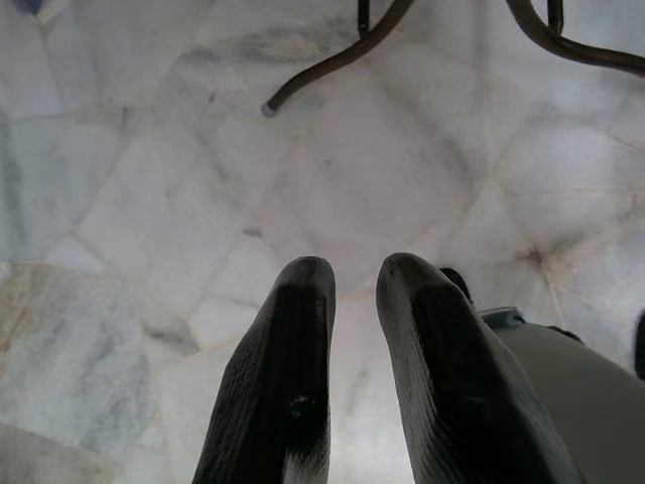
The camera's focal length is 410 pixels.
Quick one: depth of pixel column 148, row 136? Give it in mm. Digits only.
843
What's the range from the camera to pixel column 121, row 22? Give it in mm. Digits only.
886
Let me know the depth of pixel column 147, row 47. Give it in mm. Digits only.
866
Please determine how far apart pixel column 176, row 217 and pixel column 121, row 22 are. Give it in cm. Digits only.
46.4
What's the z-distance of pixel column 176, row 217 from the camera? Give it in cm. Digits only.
80.0
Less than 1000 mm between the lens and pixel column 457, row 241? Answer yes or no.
Yes.
